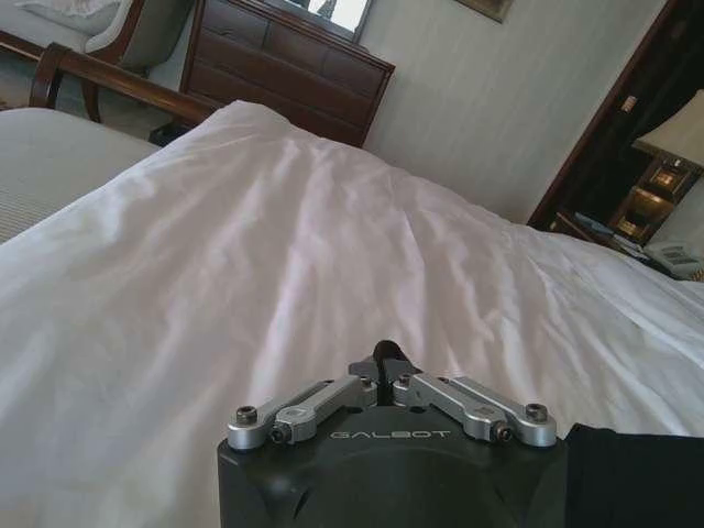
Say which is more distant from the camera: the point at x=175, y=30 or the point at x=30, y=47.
point at x=175, y=30
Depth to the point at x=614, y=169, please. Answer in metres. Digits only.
3.06
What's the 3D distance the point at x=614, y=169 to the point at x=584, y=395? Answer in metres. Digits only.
3.08
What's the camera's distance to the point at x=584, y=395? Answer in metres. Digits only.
0.56
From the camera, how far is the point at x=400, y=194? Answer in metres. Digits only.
1.06
